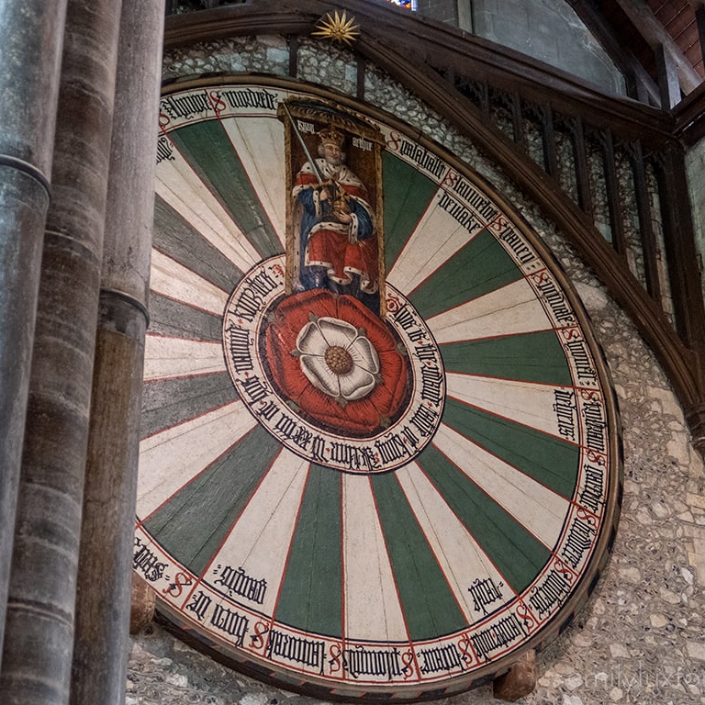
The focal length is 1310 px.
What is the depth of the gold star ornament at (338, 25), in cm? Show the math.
Endpoints: (312, 32), (359, 32)
True size ~ 23.0 cm
Apparent size = 359 - 312 = 47 px
Depth = focal length * true size / apparent size = 1310 * 23.0 / 47 = 641.1 cm
